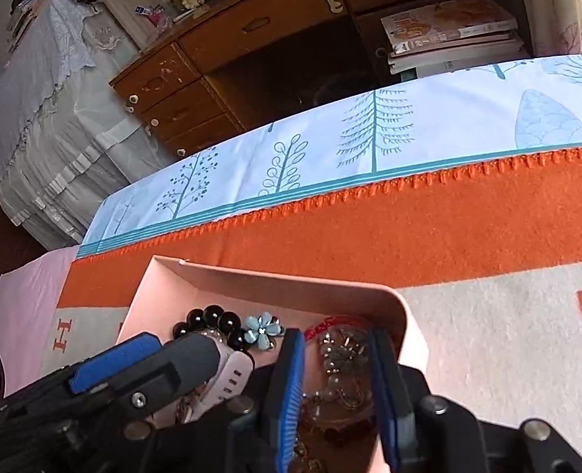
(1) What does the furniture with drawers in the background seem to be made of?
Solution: It seems to be made of brown wood.
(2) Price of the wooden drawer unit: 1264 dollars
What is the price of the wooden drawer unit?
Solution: 1264 dollars
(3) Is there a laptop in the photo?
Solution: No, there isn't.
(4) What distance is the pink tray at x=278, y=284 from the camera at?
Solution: About 0.166 meters
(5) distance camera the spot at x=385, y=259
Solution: About 0.187 meters
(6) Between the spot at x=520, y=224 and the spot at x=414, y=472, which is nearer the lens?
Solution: The spot at x=414, y=472
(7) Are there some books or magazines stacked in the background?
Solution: Yes, there are.
